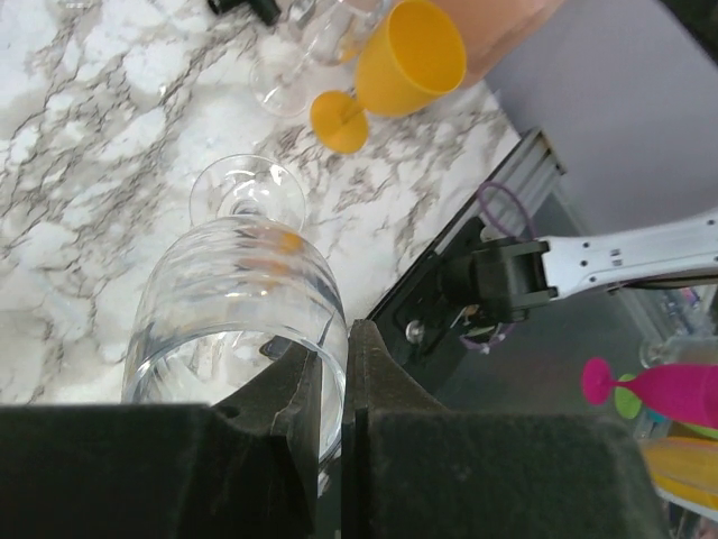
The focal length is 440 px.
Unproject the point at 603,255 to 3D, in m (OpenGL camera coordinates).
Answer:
(0.236, 0.019, -0.427)

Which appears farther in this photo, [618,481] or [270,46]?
[270,46]

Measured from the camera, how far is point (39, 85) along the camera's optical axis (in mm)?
369

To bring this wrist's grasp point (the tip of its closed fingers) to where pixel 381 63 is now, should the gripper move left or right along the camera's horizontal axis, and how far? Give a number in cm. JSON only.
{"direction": "right", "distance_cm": 2.3}

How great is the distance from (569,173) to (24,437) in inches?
30.90

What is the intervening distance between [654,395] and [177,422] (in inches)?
29.18

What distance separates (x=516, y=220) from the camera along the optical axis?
65.1 cm

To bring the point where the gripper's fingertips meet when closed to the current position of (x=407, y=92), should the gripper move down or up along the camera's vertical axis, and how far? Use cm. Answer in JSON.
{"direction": "up", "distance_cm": 17.6}

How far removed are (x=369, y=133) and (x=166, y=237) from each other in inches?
10.55

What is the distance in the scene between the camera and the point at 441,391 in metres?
0.552

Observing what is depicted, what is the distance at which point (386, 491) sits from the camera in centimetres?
3.0

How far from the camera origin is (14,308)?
34.7cm

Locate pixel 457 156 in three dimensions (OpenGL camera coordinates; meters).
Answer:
(0.131, 0.163, -0.605)

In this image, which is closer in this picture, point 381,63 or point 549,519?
point 549,519

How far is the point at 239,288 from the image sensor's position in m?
0.125

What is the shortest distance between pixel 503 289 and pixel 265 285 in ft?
1.188

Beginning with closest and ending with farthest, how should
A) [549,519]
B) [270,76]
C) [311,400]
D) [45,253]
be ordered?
[549,519]
[311,400]
[45,253]
[270,76]

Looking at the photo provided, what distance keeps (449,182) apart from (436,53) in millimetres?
215

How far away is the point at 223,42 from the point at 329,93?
124mm

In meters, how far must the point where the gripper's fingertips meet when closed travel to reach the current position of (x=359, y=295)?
0.359

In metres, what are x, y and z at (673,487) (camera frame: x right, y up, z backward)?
(0.386, -0.263, -0.538)

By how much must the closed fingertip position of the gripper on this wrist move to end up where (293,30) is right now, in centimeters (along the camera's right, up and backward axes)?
(-5.2, 22.7, -22.3)

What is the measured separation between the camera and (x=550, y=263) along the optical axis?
43.6 centimetres

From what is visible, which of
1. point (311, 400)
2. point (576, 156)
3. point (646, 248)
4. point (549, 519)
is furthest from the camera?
point (576, 156)

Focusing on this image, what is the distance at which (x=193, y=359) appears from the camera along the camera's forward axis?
14.1 centimetres

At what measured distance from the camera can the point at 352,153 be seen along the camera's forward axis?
0.520 m

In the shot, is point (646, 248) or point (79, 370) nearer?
point (79, 370)
